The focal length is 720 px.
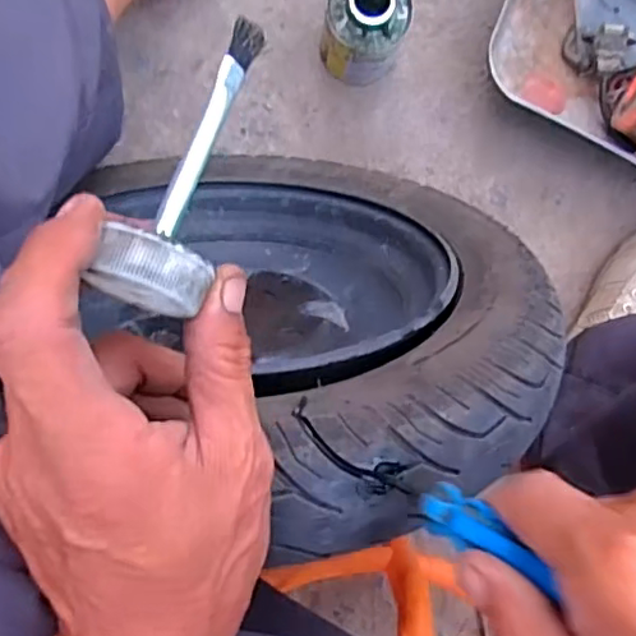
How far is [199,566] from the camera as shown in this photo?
0.223 metres

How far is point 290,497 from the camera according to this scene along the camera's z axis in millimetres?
276

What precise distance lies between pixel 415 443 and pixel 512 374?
67 mm

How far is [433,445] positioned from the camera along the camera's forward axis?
11.60 inches

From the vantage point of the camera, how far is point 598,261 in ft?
2.078

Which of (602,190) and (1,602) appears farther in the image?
(602,190)

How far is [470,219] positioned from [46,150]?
265mm

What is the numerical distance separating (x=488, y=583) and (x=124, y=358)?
0.143 meters

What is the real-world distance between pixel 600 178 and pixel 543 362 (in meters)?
0.356

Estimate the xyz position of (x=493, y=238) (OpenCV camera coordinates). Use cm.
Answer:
(11.2, -5.1, 45.0)

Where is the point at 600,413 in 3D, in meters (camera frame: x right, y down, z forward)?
(0.200, 0.067, 0.498)

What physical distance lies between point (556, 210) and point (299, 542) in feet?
1.492

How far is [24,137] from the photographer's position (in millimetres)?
362

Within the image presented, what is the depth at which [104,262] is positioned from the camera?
0.210 meters

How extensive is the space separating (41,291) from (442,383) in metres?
0.177

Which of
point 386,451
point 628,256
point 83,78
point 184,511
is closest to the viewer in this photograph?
point 184,511

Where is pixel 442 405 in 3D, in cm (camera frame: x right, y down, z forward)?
(5.2, 3.7, 30.0)

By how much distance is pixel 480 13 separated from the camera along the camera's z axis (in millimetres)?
626

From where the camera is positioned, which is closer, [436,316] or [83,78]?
[436,316]

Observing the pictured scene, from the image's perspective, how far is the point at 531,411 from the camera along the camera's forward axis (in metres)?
0.334

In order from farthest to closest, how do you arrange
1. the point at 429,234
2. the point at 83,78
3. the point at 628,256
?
the point at 628,256 → the point at 429,234 → the point at 83,78

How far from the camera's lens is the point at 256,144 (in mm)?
614

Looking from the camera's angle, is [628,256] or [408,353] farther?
[628,256]
